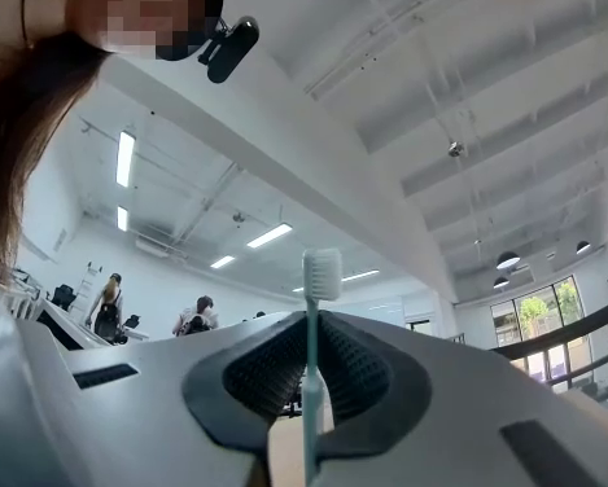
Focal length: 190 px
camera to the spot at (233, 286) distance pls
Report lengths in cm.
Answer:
~689.5 centimeters.
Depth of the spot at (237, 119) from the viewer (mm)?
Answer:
~1063 millimeters.
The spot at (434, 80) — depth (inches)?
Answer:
~64.2 inches.
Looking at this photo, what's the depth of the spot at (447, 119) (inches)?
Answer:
~81.3 inches.
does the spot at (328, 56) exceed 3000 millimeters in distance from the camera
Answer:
No.
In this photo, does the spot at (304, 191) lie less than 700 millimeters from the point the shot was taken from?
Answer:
No.
